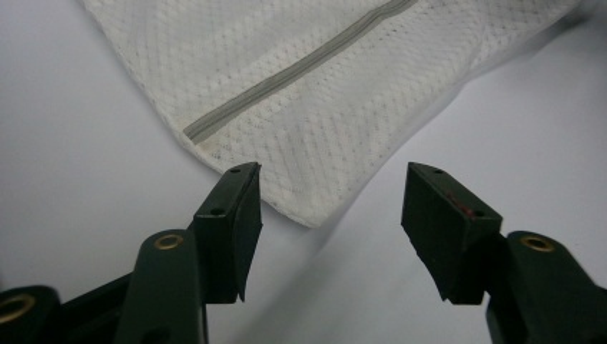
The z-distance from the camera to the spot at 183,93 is 173 mm.
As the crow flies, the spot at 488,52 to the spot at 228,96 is 174 mm.
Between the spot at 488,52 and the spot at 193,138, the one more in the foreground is the spot at 193,138.
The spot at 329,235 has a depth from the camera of 149 mm.
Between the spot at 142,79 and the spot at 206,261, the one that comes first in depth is the spot at 206,261.
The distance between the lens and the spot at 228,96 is 175 mm.
